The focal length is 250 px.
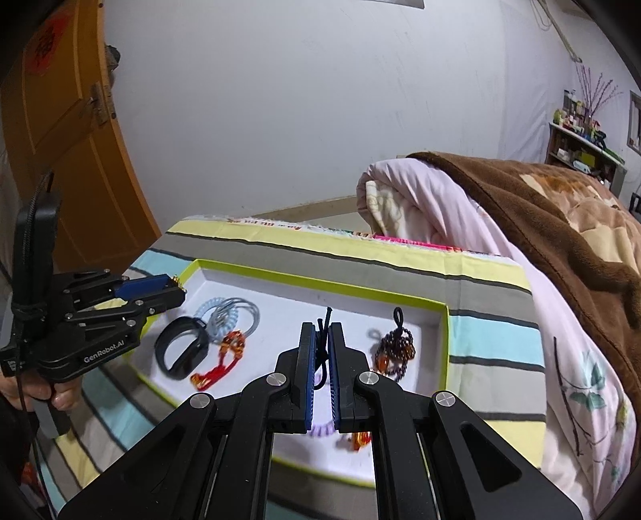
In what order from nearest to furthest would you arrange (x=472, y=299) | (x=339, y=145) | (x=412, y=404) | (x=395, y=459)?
1. (x=395, y=459)
2. (x=412, y=404)
3. (x=472, y=299)
4. (x=339, y=145)

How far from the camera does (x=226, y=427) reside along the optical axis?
0.062m

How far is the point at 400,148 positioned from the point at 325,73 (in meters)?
0.554

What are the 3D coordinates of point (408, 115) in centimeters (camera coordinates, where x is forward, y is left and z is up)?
(102.6, -45.9, 78.4)

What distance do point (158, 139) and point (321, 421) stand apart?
1322 mm

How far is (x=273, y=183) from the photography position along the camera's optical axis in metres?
1.184

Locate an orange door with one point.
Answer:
[60,120]

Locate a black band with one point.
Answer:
(182,348)

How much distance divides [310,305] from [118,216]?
1.049 m

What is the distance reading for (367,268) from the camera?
10.98 inches

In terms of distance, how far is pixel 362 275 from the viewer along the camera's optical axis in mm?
272

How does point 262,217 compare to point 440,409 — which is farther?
point 262,217

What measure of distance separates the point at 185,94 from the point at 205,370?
46.64 inches

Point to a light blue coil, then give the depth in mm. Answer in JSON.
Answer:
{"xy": [218, 314], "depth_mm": 230}

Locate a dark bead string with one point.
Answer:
(394, 350)

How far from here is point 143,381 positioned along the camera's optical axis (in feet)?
0.617

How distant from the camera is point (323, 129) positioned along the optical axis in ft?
3.400

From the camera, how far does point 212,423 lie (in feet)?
0.197

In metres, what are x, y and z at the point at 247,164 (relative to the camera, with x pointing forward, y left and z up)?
(1.096, 0.351, 0.510)

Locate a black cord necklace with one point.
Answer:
(322, 348)

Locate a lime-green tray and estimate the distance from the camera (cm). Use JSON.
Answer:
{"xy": [321, 282], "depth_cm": 22.9}

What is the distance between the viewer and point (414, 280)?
0.257 meters

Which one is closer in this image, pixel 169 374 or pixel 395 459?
pixel 395 459
